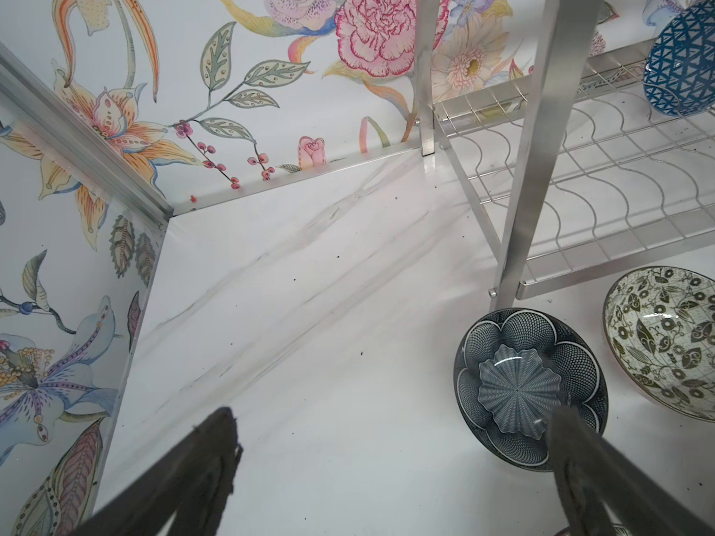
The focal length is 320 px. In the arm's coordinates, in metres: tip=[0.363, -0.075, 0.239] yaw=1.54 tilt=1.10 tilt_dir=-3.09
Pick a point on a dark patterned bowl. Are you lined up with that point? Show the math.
Dark patterned bowl: pixel (527, 368)
Where the gripper would land, going straight down: (432, 469)
Offset right in the picture ~ 0.095 m
Offset up in the picture ~ 0.071 m
Picture right, in the arm's axes = (cos(yaw), sin(yaw)) = (cos(1.54), sin(1.54)) = (0.031, 1.000)
Picture up, in the arm's axes = (-sin(yaw), cos(yaw)) = (-1.000, 0.031)
Move = offset right * picture right + offset up * picture up = 0.095 * (0.031, 1.000) + 0.071 * (-1.000, 0.031) = (-0.068, 0.097) m
New position = tip + move = (0.363, -0.075) + (-0.068, 0.097) = (0.295, 0.022) m
Distance to move = sqrt((-0.068)**2 + 0.097**2) = 0.118 m
Lined up (within 0.02 m)? 0.118 >= 0.02, so no
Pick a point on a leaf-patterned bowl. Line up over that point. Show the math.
Leaf-patterned bowl: pixel (691, 342)
Where the gripper would land, going straight down: (432, 469)
Offset right in the picture ~ 0.242 m
Offset up in the picture ~ 0.083 m
Picture right, in the arm's axes = (cos(yaw), sin(yaw)) = (cos(1.54), sin(1.54)) = (0.031, 1.000)
Picture up, in the arm's axes = (-sin(yaw), cos(yaw)) = (-1.000, 0.031)
Move = offset right * picture right + offset up * picture up = 0.242 * (0.031, 1.000) + 0.083 * (-1.000, 0.031) = (-0.075, 0.245) m
New position = tip + move = (0.363, -0.075) + (-0.075, 0.245) = (0.288, 0.170) m
Distance to move = sqrt((-0.075)**2 + 0.245**2) = 0.256 m
Already lined up (within 0.02 m)? 0.256 >= 0.02, so no
